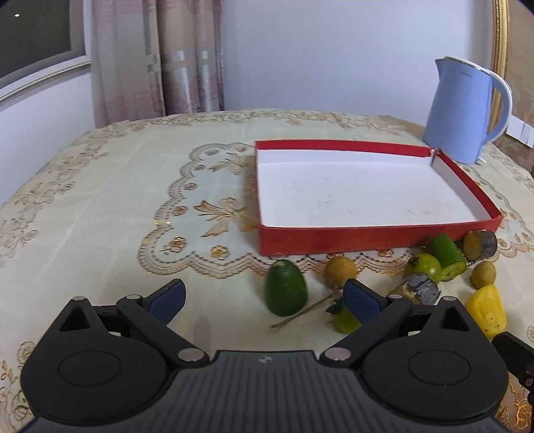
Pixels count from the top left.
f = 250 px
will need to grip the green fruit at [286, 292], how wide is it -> 2.9 cm
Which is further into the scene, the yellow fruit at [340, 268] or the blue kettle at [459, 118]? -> the blue kettle
